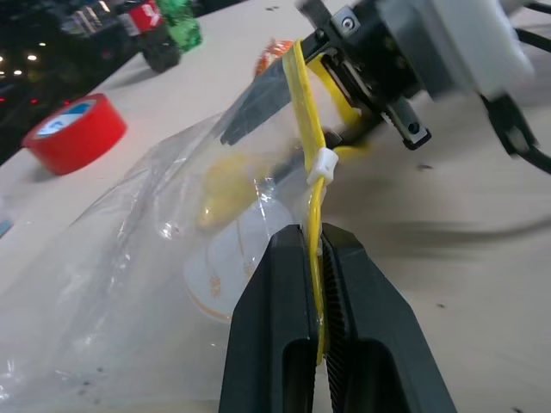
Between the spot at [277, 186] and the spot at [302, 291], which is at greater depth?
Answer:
spot at [277, 186]
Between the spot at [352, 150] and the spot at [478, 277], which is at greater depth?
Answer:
spot at [352, 150]
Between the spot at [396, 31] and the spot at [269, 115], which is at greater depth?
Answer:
spot at [269, 115]
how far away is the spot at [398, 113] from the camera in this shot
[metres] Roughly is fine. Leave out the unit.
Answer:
0.15
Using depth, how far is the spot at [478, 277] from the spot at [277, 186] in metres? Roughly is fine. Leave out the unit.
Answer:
0.09
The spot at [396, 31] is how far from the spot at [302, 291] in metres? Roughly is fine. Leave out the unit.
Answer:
0.09
